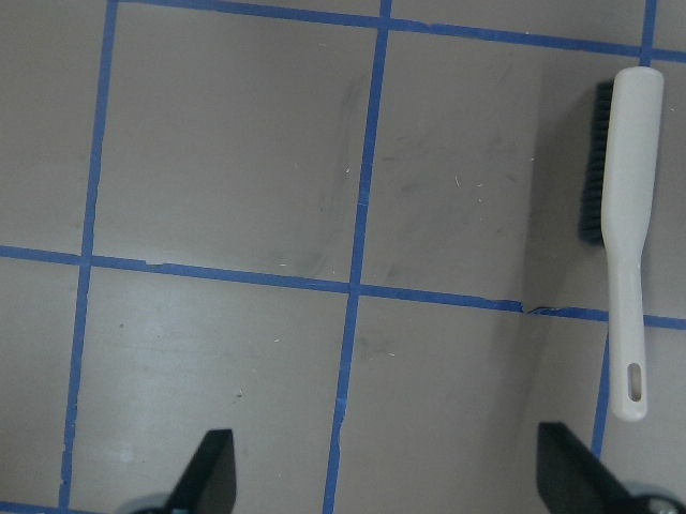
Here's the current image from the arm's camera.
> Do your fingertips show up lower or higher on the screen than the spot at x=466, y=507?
higher
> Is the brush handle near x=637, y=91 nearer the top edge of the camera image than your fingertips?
yes
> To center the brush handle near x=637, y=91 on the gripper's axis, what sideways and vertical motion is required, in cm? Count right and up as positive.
+21.7, +16.5
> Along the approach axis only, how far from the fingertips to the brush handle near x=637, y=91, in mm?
253
